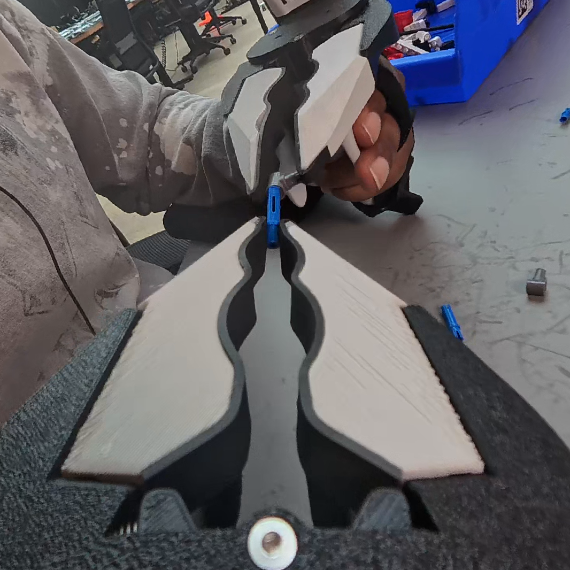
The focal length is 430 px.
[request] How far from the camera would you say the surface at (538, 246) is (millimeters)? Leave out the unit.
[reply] 240
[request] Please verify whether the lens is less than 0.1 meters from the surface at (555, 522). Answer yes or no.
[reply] yes
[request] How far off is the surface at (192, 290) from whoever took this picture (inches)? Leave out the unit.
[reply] 4.0
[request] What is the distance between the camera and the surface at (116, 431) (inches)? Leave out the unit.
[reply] 2.7
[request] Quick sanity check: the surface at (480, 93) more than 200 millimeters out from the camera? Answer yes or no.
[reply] yes
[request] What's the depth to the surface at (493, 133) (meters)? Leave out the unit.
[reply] 0.331
